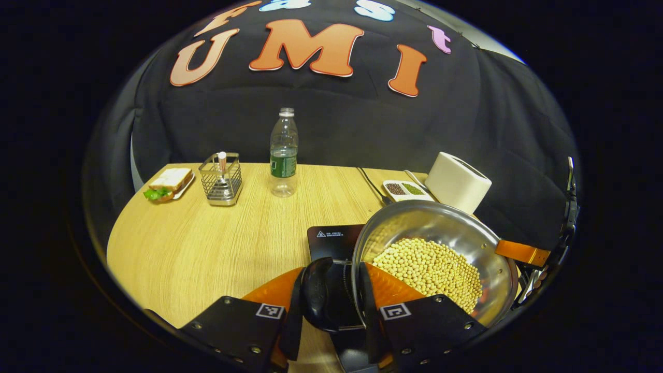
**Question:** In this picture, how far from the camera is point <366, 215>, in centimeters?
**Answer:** 37.9 centimeters.

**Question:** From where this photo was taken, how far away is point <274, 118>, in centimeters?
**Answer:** 51.1 centimeters.

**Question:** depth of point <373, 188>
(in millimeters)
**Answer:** 493 millimeters.

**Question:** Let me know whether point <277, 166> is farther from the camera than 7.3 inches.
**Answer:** Yes.

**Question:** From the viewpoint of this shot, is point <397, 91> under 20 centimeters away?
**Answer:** No.

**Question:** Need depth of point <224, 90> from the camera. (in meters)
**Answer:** 0.388 meters.

